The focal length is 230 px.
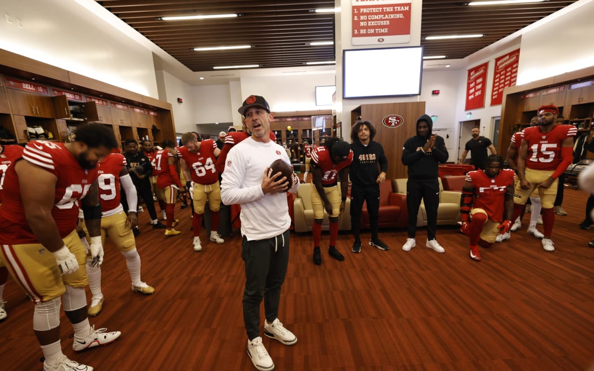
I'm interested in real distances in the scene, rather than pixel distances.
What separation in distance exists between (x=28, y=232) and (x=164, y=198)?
3.73 meters

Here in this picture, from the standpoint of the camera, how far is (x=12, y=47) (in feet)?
13.9

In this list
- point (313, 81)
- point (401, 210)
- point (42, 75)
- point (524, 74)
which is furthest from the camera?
point (313, 81)

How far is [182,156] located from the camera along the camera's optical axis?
3438 millimetres

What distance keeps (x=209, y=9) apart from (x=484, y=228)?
7469 millimetres

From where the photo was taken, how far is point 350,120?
16.6ft

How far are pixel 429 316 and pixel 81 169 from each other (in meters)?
2.83

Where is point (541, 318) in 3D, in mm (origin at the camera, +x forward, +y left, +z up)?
(1931, -2065, -1127)

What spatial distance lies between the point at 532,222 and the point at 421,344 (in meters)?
3.27

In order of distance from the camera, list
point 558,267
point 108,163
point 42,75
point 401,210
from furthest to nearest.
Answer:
point 42,75, point 401,210, point 558,267, point 108,163

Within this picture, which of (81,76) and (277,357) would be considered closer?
(277,357)

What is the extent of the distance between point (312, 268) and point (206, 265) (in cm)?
142

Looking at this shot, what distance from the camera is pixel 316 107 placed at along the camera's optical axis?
1255 centimetres

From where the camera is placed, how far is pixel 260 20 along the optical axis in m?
6.46

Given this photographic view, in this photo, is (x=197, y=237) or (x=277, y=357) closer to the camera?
(x=277, y=357)

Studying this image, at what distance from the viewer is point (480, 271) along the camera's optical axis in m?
2.65

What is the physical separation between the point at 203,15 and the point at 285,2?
7.18 ft

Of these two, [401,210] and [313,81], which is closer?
[401,210]

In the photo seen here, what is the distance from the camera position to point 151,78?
8727mm

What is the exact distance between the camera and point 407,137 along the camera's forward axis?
4.46 metres

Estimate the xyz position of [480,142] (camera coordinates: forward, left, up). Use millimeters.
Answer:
(5363, -4302, 1017)

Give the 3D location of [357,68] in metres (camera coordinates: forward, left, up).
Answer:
(4.55, -1.21, 2.33)

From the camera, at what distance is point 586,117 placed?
660cm
